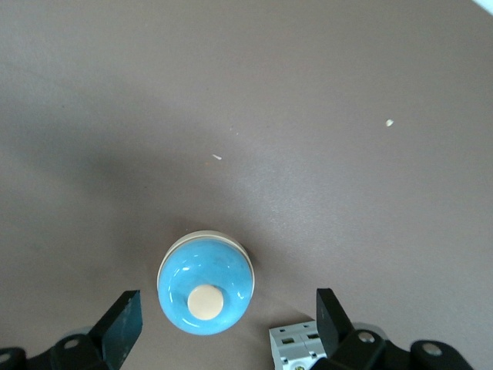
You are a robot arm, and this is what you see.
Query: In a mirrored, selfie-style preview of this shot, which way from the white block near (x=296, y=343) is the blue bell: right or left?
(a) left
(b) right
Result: (b) right
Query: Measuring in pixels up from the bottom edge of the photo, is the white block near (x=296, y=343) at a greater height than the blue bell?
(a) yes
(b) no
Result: (b) no
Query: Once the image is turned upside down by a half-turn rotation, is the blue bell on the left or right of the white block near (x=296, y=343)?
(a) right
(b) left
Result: (a) right
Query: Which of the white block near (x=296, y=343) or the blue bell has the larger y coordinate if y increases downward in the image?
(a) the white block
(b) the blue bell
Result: (a) the white block
